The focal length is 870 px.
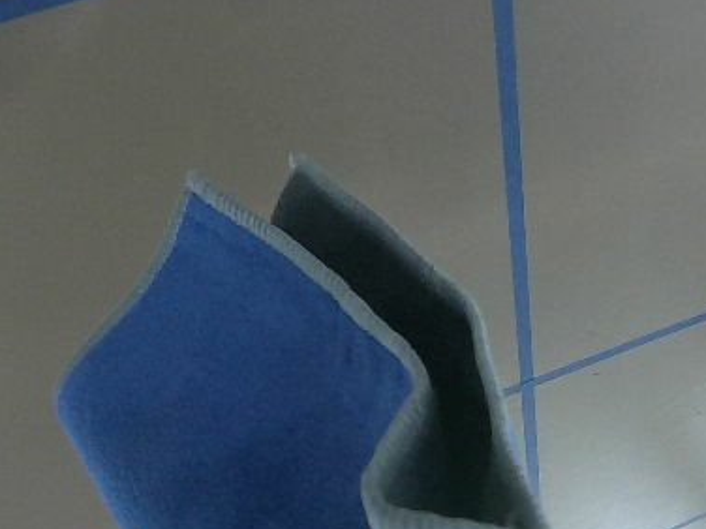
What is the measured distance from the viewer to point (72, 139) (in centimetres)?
38.9

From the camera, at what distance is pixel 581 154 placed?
0.490m

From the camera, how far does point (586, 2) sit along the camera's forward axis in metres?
0.418

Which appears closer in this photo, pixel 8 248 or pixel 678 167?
pixel 8 248

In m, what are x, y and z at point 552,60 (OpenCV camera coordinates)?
(0.101, -0.104, 0.437)

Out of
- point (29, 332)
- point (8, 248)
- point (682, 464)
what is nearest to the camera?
point (8, 248)

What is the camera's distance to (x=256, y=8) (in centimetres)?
37.1

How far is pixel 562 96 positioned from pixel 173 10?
20.7 cm

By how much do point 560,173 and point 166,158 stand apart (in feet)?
0.730

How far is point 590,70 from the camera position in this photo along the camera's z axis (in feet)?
1.472

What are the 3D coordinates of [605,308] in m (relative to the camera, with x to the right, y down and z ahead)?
(0.179, 0.031, 0.607)

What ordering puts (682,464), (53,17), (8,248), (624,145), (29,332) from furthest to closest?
(682,464) > (624,145) > (29,332) > (8,248) > (53,17)

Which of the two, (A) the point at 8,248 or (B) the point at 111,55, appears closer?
(B) the point at 111,55

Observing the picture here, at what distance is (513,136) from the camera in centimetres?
46.5

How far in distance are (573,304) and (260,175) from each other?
0.263 m

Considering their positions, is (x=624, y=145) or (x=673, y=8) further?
(x=624, y=145)

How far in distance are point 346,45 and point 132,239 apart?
0.142m

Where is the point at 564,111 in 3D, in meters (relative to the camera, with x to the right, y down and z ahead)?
(0.114, -0.083, 0.463)

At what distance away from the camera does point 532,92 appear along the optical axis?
0.448m

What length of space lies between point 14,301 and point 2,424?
0.098 meters

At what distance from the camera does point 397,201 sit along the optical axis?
47.3 centimetres

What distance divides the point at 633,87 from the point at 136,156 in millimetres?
263

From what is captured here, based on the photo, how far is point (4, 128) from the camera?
377mm
